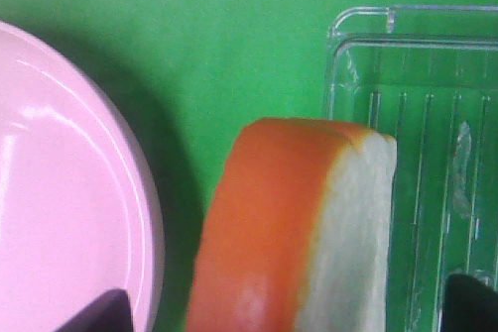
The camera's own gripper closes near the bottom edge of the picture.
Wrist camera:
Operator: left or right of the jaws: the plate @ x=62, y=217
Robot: Left
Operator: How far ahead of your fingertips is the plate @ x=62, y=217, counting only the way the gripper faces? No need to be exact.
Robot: 4in
